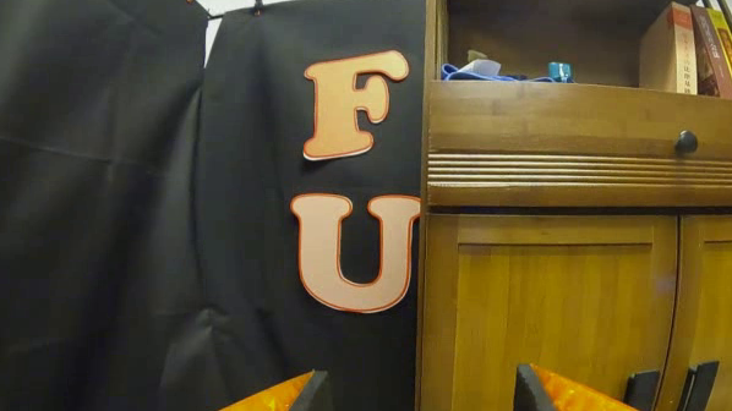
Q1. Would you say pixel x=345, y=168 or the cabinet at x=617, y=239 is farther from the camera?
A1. pixel x=345, y=168

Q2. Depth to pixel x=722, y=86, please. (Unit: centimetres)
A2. 43.1

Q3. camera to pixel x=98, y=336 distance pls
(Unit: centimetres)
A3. 63.7

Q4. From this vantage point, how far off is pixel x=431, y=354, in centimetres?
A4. 38.0

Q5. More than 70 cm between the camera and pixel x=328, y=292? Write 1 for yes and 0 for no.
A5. 1

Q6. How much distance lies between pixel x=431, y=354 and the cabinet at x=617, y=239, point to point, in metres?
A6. 0.241

